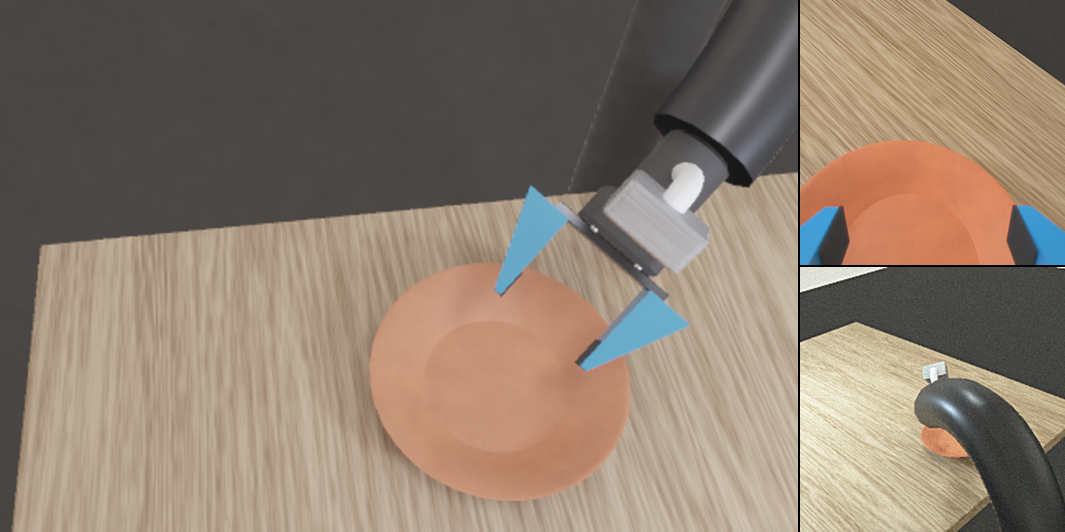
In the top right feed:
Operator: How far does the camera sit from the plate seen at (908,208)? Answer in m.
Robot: The depth is 0.194 metres.
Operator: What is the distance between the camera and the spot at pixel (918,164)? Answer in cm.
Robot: The spot at pixel (918,164) sits about 20.6 centimetres away.
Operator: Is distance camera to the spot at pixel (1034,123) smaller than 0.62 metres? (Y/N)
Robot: Y.
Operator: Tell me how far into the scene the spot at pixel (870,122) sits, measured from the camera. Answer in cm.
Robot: It's about 23.4 centimetres away.
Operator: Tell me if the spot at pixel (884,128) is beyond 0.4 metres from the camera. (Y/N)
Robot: N.
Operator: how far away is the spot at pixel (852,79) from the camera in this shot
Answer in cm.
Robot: Estimated at 25.8 centimetres.
